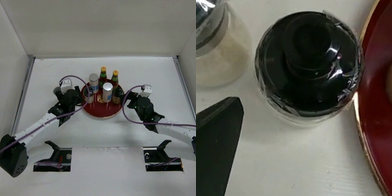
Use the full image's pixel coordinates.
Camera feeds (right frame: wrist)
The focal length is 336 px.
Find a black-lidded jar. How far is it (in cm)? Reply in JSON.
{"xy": [308, 64], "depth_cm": 14.2}
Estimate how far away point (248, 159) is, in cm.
26.4
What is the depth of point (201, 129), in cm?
10.6
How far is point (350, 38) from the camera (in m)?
0.174
